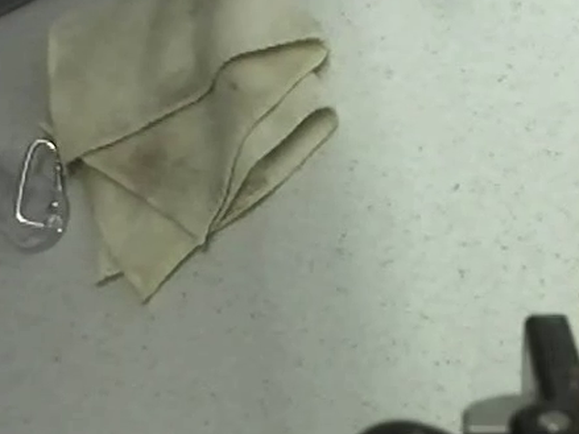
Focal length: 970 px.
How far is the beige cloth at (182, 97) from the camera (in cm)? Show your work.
Actual size: about 14.4 cm
Opposite edges: (82, 176), (301, 4)
Apparent size = sqrt((301 - 82)^2 + (176 - 4)^2) = 278 px
Distance = focal length * actual size / apparent size = 970 * 14.4 / 278 = 50.2 cm
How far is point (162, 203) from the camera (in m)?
0.469
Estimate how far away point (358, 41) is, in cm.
46.9
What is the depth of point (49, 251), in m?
0.497
